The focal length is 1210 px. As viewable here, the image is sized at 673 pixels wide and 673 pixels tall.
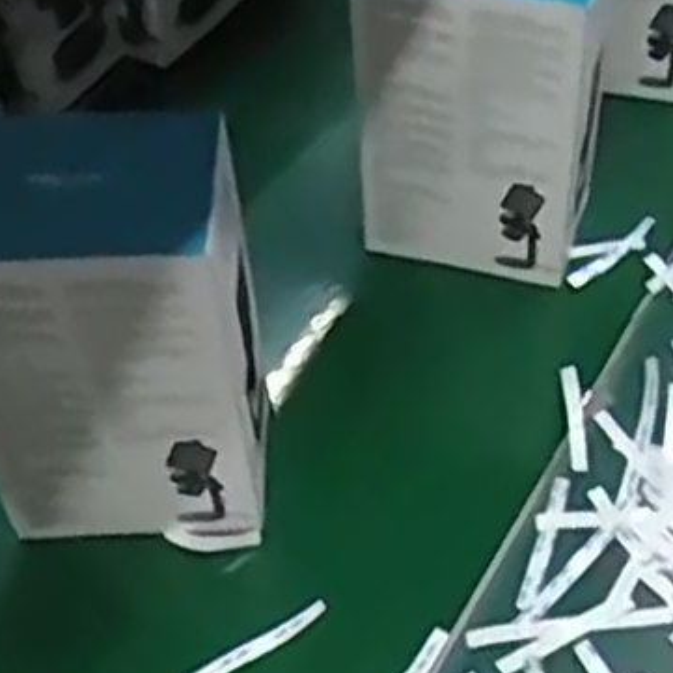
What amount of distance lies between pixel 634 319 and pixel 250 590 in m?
0.319

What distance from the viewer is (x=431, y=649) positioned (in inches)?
26.63

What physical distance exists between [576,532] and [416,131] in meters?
0.290

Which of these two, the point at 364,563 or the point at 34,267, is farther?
the point at 364,563

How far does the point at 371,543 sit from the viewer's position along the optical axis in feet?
2.641

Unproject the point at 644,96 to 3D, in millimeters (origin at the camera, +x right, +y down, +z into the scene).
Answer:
(255, -199, 999)

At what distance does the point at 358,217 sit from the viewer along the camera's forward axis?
35.55 inches

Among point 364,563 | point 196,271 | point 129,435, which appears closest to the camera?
point 196,271

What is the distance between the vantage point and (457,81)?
2.559 feet

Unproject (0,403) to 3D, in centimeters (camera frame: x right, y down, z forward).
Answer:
(-17.6, 3.6, 65.2)

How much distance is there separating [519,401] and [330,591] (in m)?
0.199

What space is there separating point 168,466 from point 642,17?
1.755 feet

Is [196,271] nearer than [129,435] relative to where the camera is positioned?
Yes

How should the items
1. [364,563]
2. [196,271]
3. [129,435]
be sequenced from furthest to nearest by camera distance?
[364,563] → [129,435] → [196,271]

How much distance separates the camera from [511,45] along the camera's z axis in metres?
0.738

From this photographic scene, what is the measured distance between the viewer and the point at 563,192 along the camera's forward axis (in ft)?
2.640

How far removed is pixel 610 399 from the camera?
782 mm

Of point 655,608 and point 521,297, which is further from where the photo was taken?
point 521,297

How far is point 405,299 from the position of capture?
89.8 centimetres

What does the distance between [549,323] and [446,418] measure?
101mm

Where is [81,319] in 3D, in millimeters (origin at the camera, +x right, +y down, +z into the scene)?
(-125, -8, 608)

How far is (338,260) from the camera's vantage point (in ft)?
2.960

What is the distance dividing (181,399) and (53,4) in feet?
1.450
